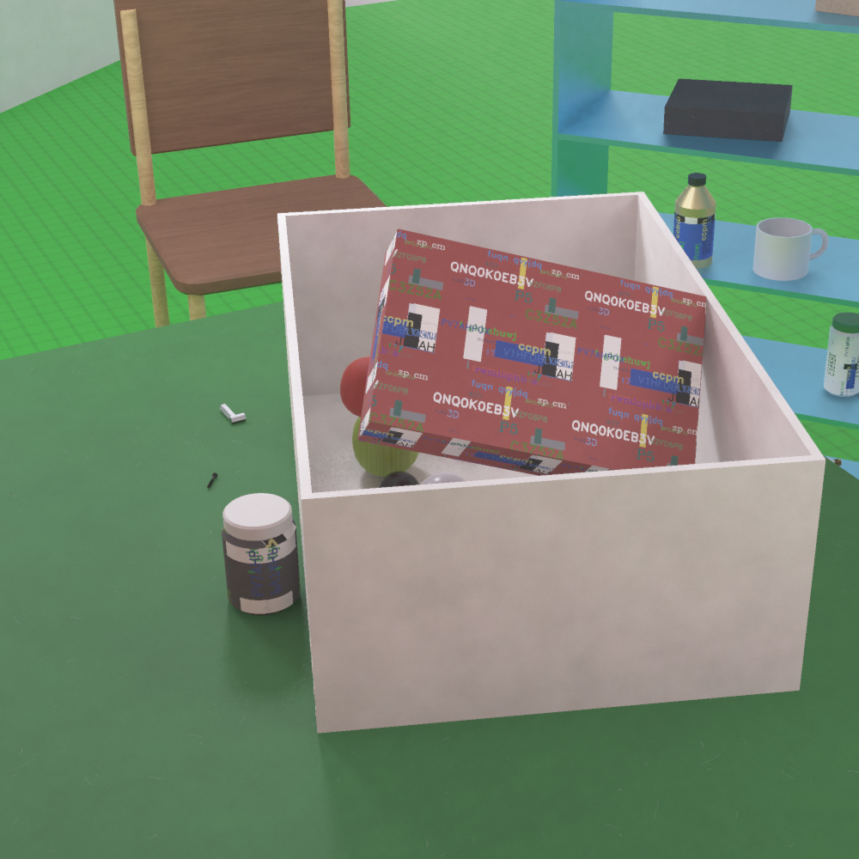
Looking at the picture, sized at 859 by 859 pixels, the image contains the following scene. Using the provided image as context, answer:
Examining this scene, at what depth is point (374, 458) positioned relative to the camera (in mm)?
1592

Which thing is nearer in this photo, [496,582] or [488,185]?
[496,582]

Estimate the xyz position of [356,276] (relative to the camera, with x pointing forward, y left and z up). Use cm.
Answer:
(173.4, 7.9, 16.8)

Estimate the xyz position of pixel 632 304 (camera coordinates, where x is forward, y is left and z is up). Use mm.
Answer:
(1460, -187, 115)

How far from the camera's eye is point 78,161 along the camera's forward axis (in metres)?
4.602

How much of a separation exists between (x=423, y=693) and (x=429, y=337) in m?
0.321

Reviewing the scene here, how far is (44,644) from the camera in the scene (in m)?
1.392

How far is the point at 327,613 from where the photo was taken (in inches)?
48.22

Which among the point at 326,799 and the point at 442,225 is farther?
the point at 442,225

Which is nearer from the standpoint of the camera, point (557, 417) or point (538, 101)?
point (557, 417)

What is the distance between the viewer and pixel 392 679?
1.262 metres

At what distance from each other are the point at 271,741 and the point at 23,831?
0.202 meters

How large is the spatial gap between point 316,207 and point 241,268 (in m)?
0.305

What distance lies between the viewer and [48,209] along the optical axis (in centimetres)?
426.3

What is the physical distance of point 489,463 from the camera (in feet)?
4.691

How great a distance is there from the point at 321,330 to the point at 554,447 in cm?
44.8

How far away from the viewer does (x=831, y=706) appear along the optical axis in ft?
4.250
